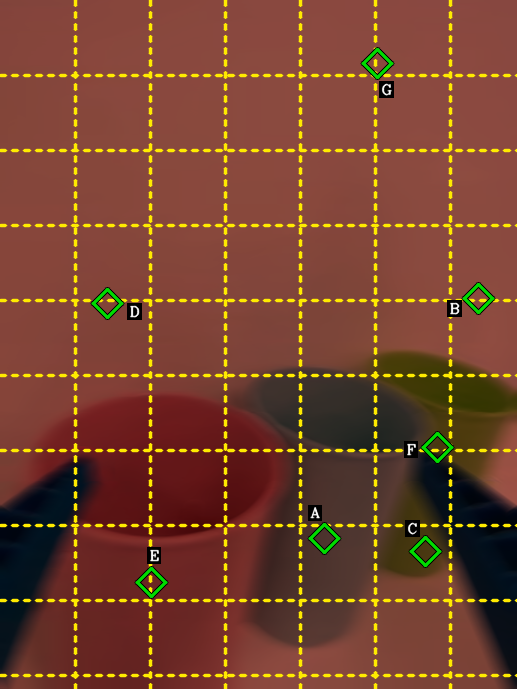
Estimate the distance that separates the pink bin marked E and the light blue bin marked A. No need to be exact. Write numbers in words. One hundred seventy millimetres.
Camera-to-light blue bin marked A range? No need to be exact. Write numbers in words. Three hundred fifty-two millimetres.
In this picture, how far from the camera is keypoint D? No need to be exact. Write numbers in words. Three hundred twenty-eight millimetres.
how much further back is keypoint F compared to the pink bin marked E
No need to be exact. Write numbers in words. Two hundred millimetres.
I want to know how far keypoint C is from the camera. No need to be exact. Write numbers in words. Four hundred seventy-six millimetres.
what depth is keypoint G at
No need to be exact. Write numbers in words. Three hundred ninety-three millimetres.
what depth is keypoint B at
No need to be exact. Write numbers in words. Six hundred thirty-seven millimetres.
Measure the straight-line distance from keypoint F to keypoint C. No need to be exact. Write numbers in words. One hundred thirty-eight millimetres.
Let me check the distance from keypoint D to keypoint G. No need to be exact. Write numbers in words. Three hundred thirty millimetres.
